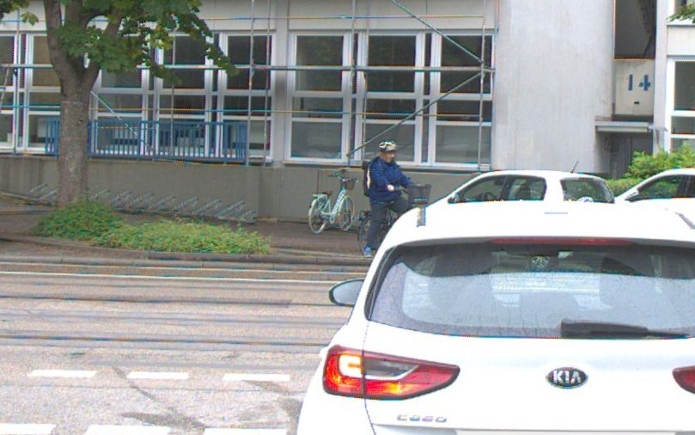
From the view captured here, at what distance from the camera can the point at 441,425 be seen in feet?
13.9

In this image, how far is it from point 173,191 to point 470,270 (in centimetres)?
2760

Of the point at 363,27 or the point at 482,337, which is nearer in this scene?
the point at 482,337

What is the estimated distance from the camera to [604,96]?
36159mm

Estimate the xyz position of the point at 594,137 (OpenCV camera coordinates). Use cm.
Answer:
(640, -198, 3552)

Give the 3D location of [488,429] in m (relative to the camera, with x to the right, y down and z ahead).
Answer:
(0.42, 0.61, 4.19)

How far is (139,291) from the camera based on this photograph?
15626mm

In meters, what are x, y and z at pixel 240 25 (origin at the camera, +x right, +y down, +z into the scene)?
(-2.51, -4.31, 32.77)

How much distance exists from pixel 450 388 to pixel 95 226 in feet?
63.4

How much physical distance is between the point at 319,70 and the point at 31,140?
864cm

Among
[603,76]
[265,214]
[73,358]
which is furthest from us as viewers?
[603,76]

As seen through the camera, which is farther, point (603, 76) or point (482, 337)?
point (603, 76)

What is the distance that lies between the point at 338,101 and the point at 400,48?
3.31m

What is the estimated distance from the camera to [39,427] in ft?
28.7

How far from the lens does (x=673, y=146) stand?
35.7 meters

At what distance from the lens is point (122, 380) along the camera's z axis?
33.3 ft

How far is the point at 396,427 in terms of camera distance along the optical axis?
14.1ft

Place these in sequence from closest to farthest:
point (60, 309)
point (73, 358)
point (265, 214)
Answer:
point (73, 358), point (60, 309), point (265, 214)

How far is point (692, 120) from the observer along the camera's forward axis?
125 ft

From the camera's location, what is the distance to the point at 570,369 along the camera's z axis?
419cm

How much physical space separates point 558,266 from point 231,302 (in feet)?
35.0

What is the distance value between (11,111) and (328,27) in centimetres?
934

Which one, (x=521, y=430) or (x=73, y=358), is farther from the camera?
(x=73, y=358)
